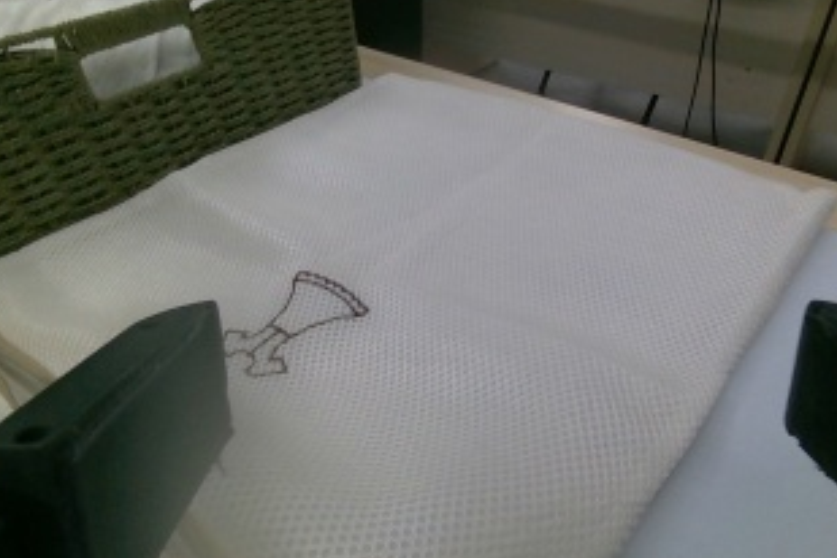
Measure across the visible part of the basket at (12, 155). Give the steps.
Real size ≈ 11.3 cm
Edge pixels: (85, 21), (130, 194)
Apparent size = √((130 - 85)² + (194 - 21)²) = 179 px
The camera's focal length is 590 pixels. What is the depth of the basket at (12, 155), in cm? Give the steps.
Distance = focal length · real size / apparent size = 590 · 11.3 / 179 = 37.2 cm
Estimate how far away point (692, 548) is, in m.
0.212
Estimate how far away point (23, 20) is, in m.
0.391
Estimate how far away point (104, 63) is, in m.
0.384
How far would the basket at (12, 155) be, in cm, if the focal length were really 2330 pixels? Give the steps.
Distance = focal length · real size / apparent size = 2330 · 11.3 / 179 = 147.1 cm
